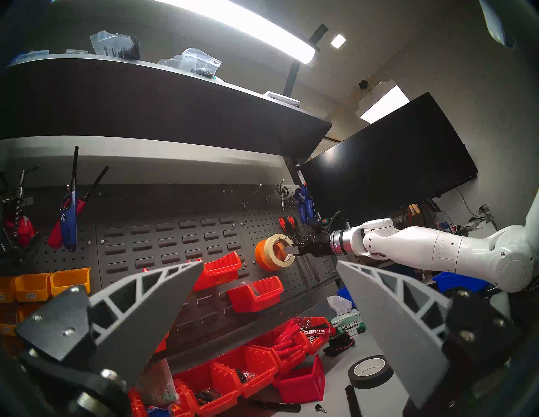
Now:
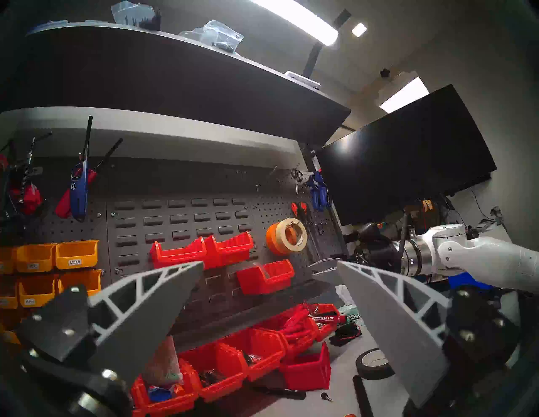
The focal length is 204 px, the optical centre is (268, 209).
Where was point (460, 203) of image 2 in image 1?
[448, 204]
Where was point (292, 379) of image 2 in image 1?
[286, 393]
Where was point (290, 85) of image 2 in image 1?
[270, 104]
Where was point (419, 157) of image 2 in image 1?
[399, 166]
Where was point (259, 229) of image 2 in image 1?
[248, 246]
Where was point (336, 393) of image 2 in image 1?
[330, 404]
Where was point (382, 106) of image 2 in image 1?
[363, 117]
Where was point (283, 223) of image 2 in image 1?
[271, 239]
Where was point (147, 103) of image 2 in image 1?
[132, 130]
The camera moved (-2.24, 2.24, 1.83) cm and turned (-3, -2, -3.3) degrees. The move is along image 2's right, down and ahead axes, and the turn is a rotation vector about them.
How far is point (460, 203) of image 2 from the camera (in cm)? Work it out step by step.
Match in image 1: (448, 204)
Lens distortion: too large to triangulate
Depth by eye: about 173.6 cm
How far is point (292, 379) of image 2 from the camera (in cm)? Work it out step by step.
Match in image 1: (286, 393)
Lens distortion: too large to triangulate
Depth by eye: about 43.0 cm
